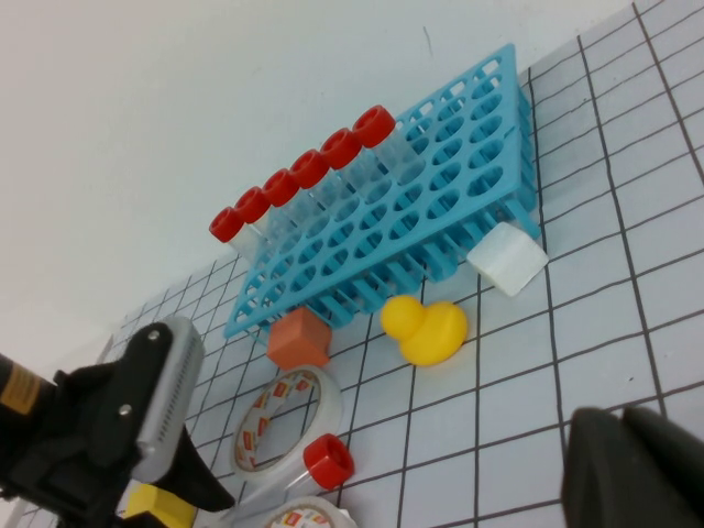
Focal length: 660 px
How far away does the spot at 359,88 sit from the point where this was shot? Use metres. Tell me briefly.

It's roughly 0.664 m from the lens.

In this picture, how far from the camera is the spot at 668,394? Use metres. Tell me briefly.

Around 0.309 m.

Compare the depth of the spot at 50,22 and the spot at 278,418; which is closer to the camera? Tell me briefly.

Going with the spot at 278,418.

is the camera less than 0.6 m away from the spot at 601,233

Yes

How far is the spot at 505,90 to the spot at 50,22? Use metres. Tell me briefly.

0.462 m

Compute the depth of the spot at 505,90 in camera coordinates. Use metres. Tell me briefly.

Close to 0.492 m.

